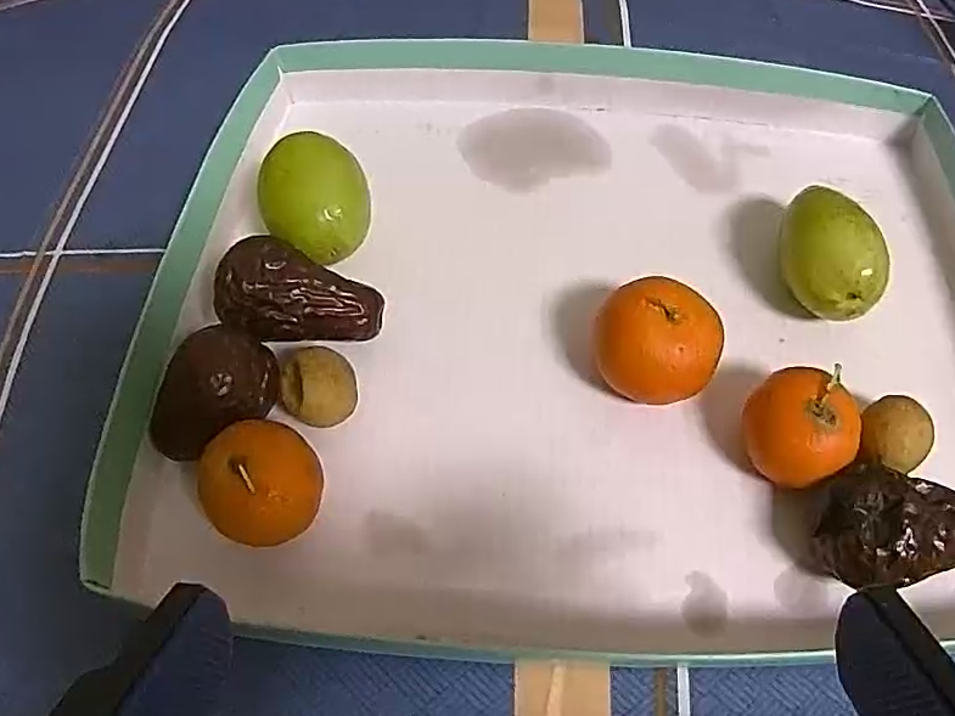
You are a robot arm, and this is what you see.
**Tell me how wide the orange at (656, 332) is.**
Around 38 mm, I'd say.

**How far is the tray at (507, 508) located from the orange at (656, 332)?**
Approximately 67 mm.

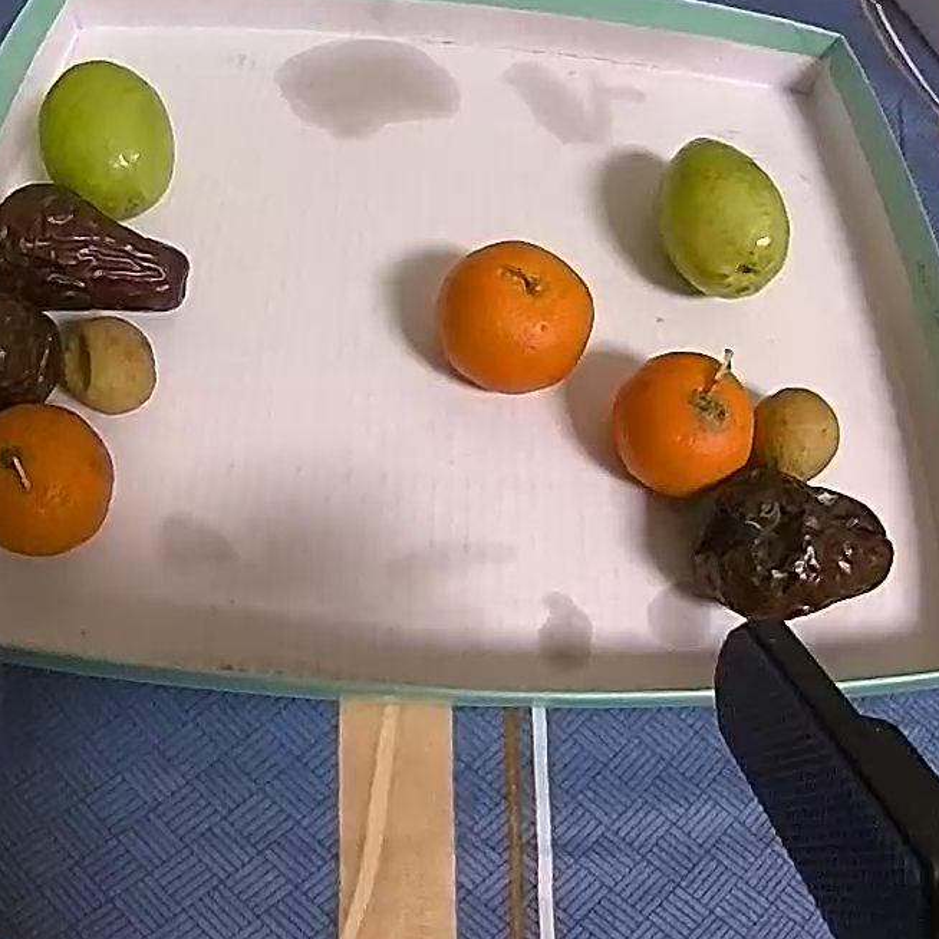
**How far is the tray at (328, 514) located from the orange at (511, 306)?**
Approximately 67 mm.

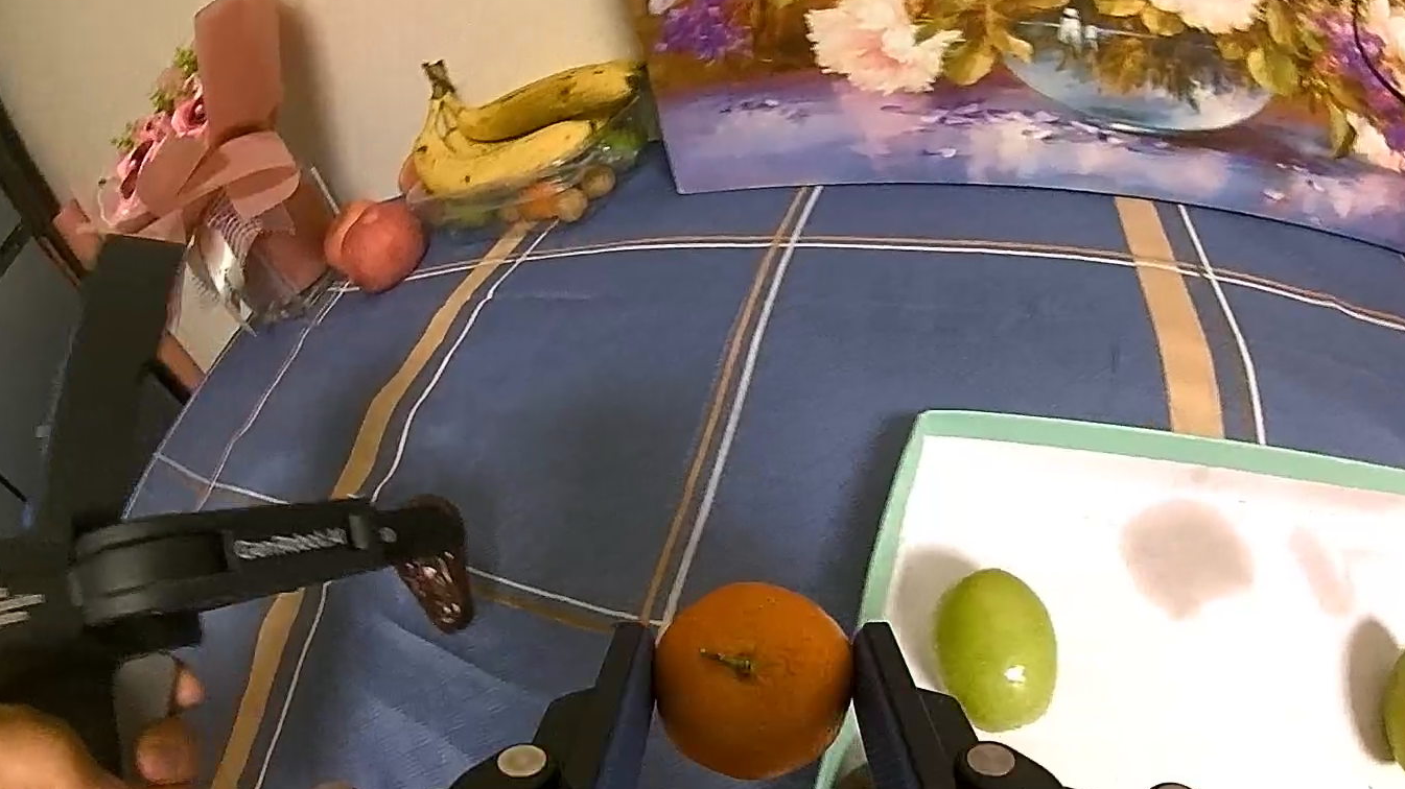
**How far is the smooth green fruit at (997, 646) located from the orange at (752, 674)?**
Approximately 95 mm.

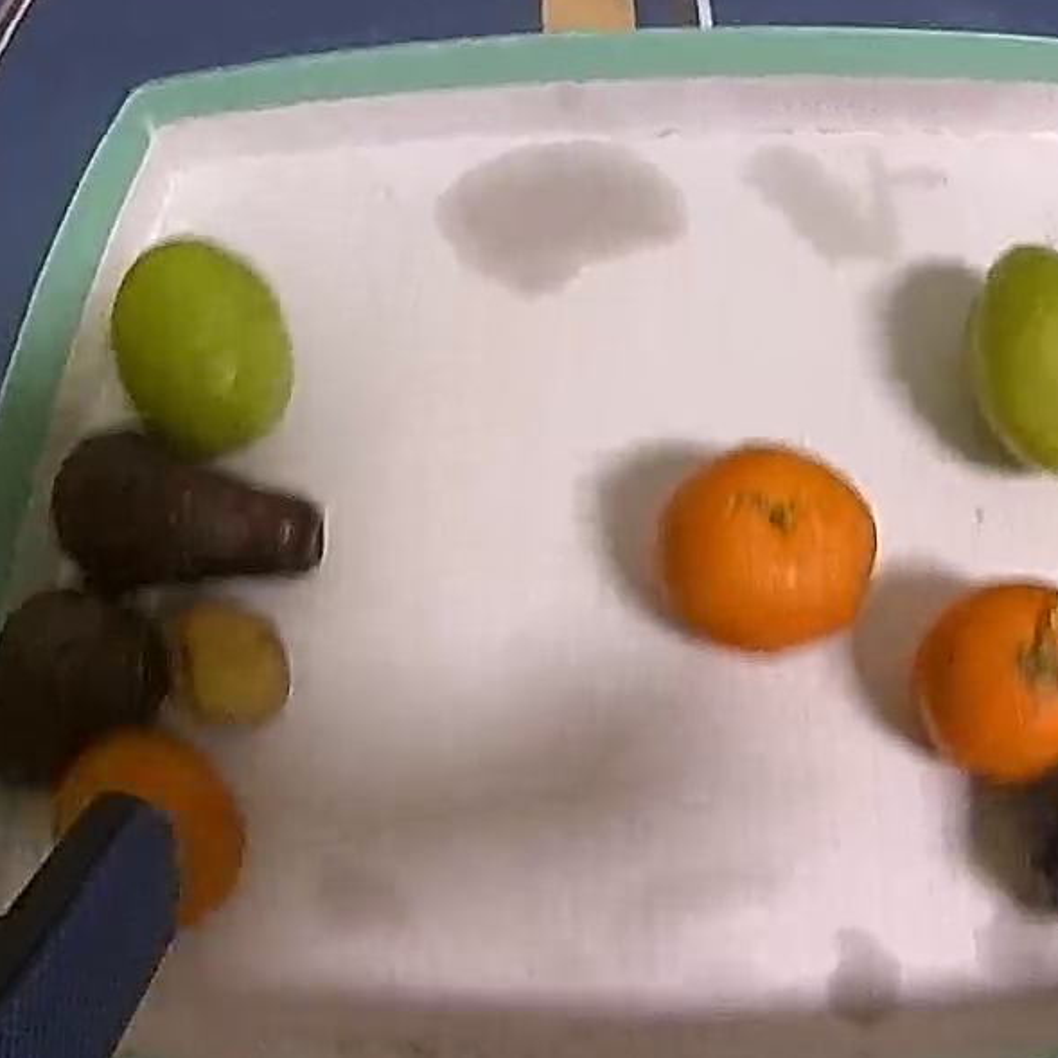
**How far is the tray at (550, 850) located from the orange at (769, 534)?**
Approximately 69 mm.

